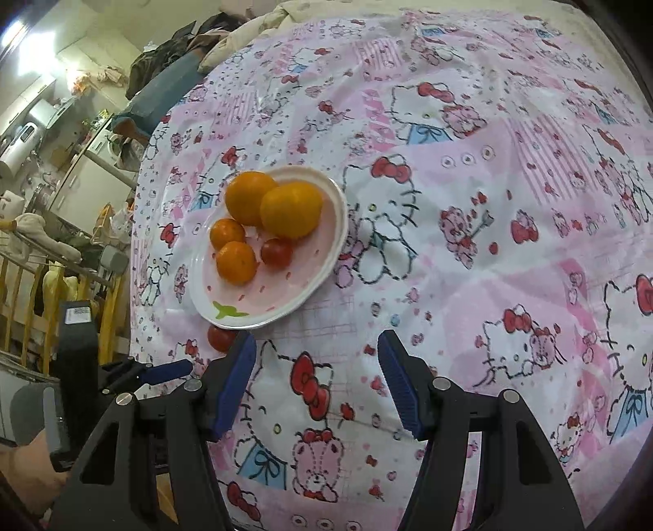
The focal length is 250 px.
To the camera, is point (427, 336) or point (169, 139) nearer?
point (427, 336)

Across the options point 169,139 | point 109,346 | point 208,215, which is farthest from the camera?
point 109,346

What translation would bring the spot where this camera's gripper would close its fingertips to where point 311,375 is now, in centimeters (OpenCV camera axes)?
(-0.5, 4.8, 6.6)

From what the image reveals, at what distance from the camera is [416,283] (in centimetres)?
18.0

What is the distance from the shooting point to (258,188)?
25.5 centimetres

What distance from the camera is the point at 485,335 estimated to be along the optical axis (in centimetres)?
14.4

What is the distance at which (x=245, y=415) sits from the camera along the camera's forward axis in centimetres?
20.4

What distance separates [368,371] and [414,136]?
23.7cm

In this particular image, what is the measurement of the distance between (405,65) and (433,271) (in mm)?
342

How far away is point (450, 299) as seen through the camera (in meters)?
0.17

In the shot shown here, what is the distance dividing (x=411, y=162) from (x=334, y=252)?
0.12 meters

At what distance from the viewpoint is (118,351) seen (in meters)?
1.11

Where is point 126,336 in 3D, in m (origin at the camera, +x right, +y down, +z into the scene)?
(-1.187, 0.404, 1.211)

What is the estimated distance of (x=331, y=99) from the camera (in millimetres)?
304

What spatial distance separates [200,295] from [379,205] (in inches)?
8.17

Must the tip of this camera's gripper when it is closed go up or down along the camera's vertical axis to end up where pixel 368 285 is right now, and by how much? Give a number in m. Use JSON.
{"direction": "up", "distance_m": 0.026}

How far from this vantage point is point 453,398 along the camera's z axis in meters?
0.07

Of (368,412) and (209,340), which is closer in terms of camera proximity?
(368,412)

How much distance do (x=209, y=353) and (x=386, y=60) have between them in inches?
20.01

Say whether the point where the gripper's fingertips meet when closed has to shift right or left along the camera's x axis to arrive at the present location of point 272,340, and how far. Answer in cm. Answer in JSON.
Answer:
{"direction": "left", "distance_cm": 4.2}

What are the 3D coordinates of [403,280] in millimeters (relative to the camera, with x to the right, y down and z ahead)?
(67, 7, 186)

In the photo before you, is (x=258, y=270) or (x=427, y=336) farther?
(x=258, y=270)

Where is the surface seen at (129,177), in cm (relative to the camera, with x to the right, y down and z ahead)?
(-197.7, -99.7, 199.3)

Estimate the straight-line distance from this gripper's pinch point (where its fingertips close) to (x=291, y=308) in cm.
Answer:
7.3

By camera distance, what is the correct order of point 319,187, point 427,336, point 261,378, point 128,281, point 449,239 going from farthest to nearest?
point 128,281 > point 319,187 > point 261,378 > point 449,239 > point 427,336

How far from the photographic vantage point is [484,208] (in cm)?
17.8

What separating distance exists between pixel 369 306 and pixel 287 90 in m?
0.42
